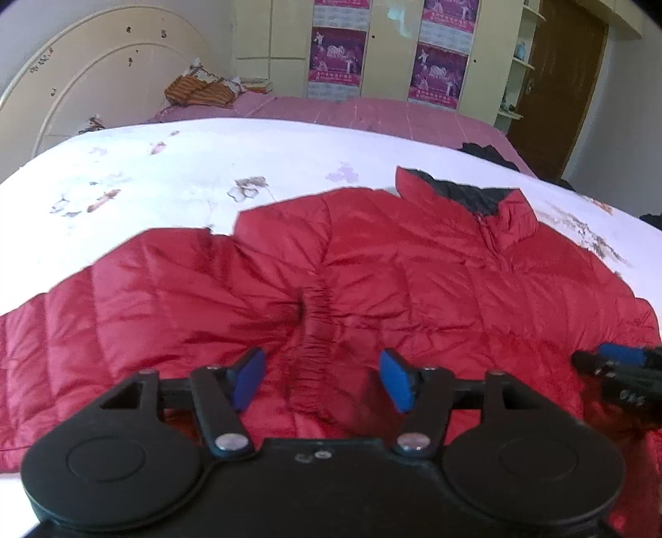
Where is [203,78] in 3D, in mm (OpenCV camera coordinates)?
(-660, -1093, 1270)

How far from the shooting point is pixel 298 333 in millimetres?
180

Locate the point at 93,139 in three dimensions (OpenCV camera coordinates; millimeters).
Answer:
(-434, -267, 400)

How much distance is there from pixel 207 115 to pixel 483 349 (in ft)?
4.768

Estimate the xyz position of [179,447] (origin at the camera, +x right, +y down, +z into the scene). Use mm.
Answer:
(-32, 36, 54)

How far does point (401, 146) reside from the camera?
1.359 feet

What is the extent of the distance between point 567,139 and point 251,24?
304.6 centimetres

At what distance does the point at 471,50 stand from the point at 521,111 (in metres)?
0.935

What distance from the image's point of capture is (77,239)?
0.766 ft

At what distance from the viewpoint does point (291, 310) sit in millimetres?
188

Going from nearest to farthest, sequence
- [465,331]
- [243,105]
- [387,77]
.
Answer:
[465,331], [243,105], [387,77]

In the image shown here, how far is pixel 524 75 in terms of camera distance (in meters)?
1.819

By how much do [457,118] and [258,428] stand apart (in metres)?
1.859

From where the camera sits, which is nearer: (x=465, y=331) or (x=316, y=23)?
(x=465, y=331)

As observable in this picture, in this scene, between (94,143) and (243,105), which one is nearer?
(94,143)

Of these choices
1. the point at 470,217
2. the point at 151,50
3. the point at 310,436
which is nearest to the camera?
the point at 310,436

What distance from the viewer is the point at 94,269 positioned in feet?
0.609

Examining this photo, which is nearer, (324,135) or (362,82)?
(324,135)

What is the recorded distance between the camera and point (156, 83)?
1.050 m

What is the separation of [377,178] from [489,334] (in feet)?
0.763

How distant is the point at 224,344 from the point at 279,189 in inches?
8.08

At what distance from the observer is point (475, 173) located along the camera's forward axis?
394 mm

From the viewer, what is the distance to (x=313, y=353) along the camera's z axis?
171 millimetres
